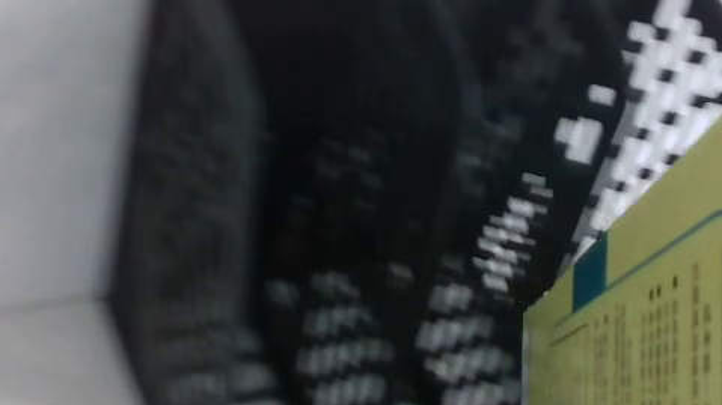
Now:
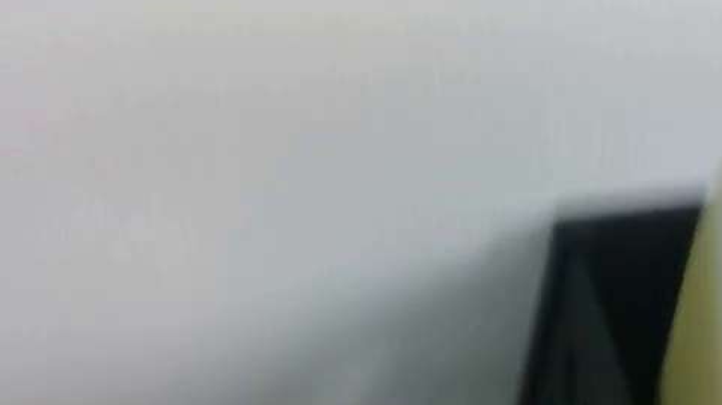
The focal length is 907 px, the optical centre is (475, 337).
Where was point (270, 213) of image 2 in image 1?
out of view
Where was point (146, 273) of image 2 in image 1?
out of view
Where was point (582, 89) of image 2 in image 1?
out of view
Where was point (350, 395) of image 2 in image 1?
out of view
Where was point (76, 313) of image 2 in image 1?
out of view
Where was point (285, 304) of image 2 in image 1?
out of view
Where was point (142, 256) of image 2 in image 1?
out of view
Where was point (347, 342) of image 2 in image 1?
out of view
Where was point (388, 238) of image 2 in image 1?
out of view
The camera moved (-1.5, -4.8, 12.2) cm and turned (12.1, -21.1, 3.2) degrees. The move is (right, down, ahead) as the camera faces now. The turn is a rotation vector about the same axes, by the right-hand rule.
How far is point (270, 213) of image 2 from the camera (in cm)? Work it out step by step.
Same point in image 1: out of view, so can't triangulate
Depth by eye ≈ 23.0 cm
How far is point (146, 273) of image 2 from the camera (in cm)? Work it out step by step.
Same point in image 1: out of view, so can't triangulate
Depth by eye ≈ 23.4 cm
